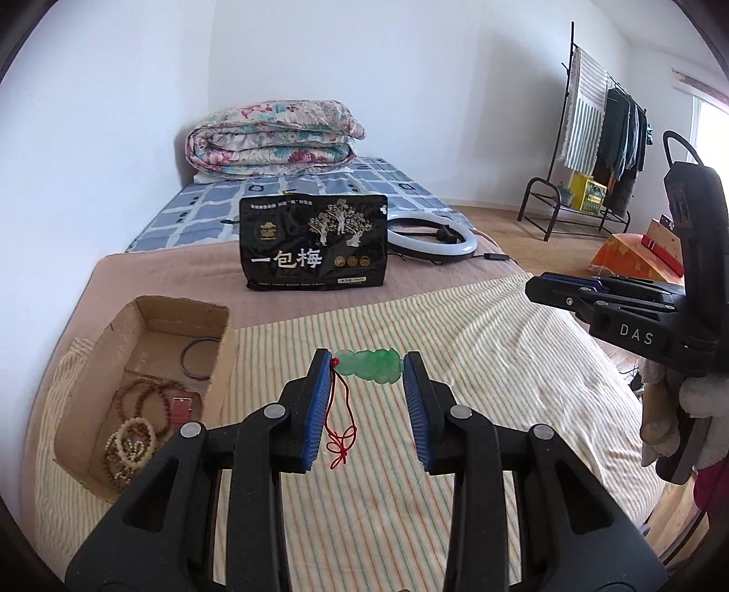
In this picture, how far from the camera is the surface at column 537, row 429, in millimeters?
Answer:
64
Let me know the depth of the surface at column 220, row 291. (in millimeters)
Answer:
433
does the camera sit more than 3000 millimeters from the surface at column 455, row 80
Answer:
no
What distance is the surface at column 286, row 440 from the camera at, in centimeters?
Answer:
6.9
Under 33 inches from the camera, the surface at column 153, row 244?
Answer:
yes
